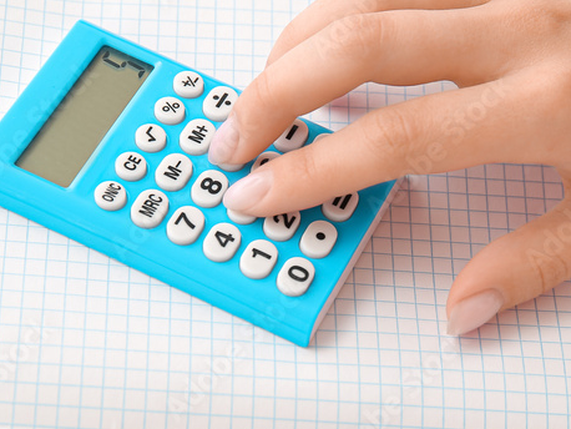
The longest measurement of the blue calculator is around 9.2 centimeters.
The blue calculator at (166, 182) and the calculator display screen at (84, 116) are 2.8 centimeters apart.
A grasp on the blue calculator requires a jaw opening of about 5.0 centimeters.
The distance between the lens and the calculator display screen is 25.6 centimeters.
